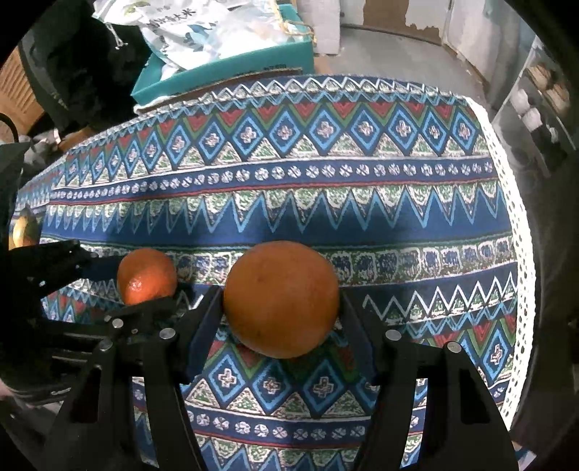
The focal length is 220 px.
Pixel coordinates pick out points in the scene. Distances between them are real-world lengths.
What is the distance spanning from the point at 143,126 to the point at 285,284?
0.245 m

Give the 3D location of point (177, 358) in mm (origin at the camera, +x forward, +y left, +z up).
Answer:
(65, 37, -44)

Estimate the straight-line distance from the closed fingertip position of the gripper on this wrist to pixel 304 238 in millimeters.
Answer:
53

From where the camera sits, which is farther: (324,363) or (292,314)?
(324,363)

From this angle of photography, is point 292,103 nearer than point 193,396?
No

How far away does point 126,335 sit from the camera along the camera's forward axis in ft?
0.321

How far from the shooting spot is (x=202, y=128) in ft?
0.647

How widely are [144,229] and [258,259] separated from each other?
151 millimetres

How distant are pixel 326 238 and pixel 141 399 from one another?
22.0 centimetres

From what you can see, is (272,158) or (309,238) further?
(272,158)

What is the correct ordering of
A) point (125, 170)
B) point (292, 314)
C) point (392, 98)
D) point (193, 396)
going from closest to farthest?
point (292, 314) < point (193, 396) < point (392, 98) < point (125, 170)

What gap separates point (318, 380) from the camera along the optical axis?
0.131 meters

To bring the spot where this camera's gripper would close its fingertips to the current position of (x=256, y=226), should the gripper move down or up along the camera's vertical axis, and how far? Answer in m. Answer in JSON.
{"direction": "up", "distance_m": 0.043}

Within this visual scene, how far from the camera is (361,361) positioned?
2.93 inches

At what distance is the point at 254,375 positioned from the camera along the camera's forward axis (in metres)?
0.138

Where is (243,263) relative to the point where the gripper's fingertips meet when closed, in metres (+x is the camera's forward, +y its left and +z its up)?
(-0.018, 0.020, 0.022)

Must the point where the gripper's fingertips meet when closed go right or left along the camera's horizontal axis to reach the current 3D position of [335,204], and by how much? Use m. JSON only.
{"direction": "right", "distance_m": 0.042}

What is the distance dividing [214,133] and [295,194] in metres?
0.104

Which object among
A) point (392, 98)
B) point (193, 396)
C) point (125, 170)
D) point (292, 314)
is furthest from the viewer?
point (125, 170)

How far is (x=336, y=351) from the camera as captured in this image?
137 mm

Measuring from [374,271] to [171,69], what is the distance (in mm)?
541

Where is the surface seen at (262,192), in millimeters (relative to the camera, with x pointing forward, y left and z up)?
(182, 15, 34)

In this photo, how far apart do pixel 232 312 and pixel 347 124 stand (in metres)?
0.177

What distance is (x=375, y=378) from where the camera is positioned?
0.197 ft

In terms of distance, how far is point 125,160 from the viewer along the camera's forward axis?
0.212m

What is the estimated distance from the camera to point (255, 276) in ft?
0.335

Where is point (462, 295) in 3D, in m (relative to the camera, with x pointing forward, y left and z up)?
(0.119, -0.134, -0.045)
